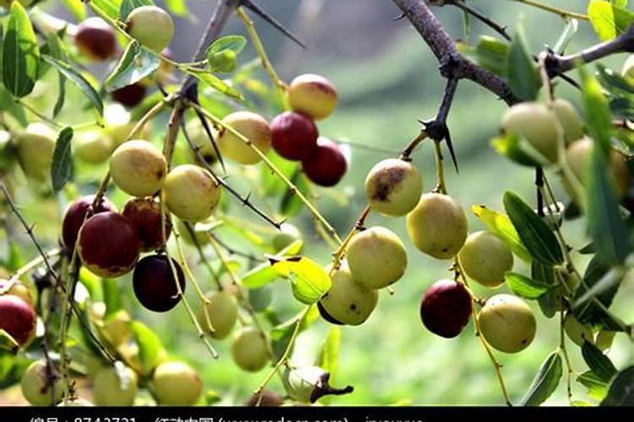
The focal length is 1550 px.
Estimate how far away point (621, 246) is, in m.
0.374
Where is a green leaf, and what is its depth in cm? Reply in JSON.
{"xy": [522, 69], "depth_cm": 40.3}
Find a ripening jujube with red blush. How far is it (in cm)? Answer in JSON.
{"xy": [108, 245], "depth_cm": 48.3}
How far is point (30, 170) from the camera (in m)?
0.638
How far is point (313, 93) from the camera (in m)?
0.583
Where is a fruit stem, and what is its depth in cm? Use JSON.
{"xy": [275, 170], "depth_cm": 49.4}
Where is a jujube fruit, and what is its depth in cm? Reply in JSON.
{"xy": [437, 225], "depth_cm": 47.1}
